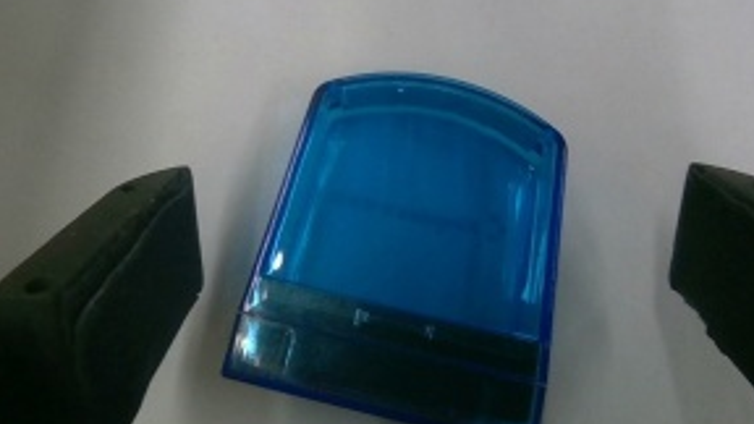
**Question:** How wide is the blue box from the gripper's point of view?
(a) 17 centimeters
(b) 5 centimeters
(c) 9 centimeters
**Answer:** b

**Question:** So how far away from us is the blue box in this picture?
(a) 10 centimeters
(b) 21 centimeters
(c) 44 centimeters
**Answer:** a

